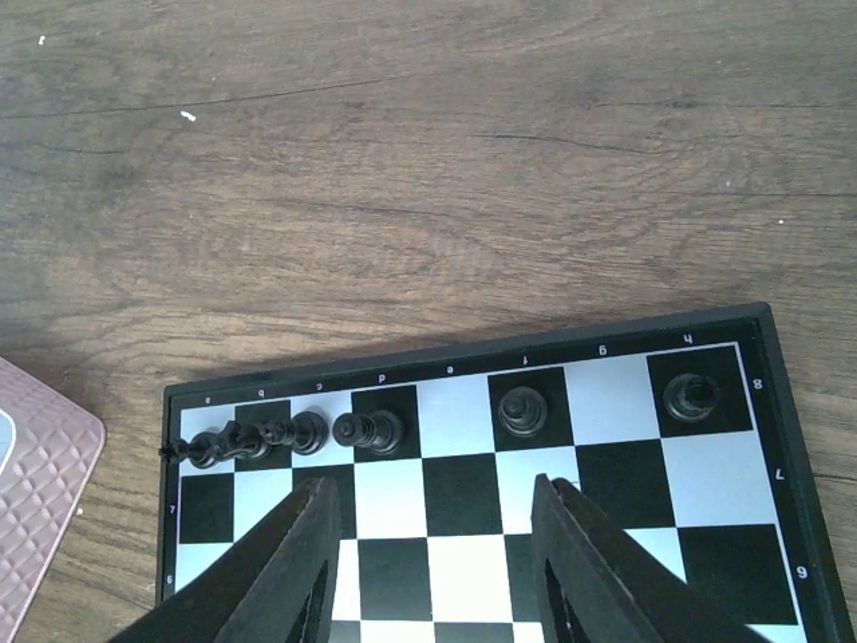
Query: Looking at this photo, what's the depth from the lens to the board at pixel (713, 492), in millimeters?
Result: about 186mm
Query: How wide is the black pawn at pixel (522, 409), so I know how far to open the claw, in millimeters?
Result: about 19mm
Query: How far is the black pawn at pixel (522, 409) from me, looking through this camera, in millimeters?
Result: about 206mm
